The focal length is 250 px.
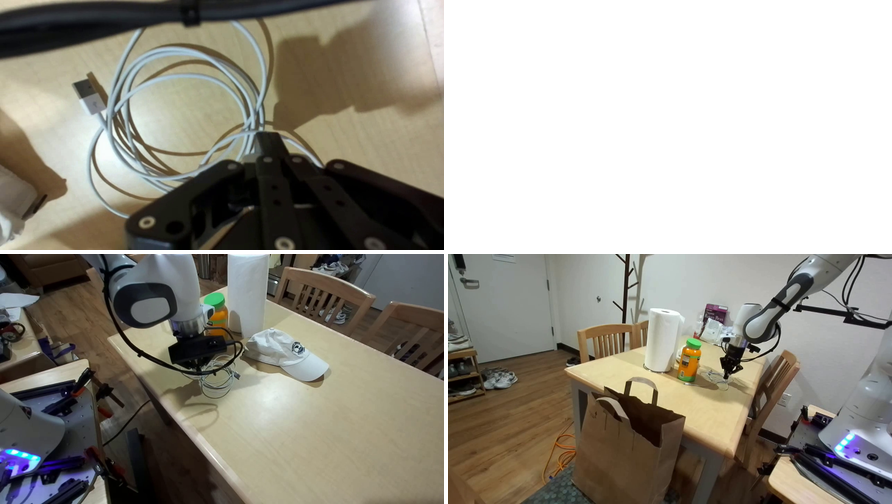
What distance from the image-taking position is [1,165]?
0.705 ft

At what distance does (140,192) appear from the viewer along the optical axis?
22.1cm

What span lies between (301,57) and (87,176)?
7.65 inches

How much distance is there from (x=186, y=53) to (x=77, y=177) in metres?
0.143

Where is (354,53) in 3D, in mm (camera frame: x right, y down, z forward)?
(89, -50, 175)

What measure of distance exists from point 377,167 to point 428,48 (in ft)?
0.306

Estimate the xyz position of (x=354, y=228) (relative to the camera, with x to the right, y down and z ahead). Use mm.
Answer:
(39, 31, 76)

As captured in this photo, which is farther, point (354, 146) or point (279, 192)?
point (354, 146)

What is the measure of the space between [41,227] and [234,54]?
9.32 inches

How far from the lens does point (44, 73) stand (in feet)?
0.616

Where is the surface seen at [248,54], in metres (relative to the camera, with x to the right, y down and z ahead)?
(0.017, -0.050, 0.178)

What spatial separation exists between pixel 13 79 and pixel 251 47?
178 mm

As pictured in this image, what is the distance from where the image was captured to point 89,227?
0.774ft

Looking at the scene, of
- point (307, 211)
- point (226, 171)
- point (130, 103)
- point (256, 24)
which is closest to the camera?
point (307, 211)

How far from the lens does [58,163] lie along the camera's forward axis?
21.3cm

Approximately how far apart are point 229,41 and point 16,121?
17.8 cm

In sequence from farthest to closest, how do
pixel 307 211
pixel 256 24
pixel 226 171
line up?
pixel 256 24, pixel 226 171, pixel 307 211

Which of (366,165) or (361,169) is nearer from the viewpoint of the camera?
(361,169)

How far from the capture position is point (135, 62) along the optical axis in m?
0.182

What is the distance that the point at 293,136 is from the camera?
199 millimetres

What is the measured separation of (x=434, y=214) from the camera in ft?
0.299

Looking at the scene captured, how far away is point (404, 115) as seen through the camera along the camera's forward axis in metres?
0.188

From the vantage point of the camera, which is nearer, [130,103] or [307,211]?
[307,211]
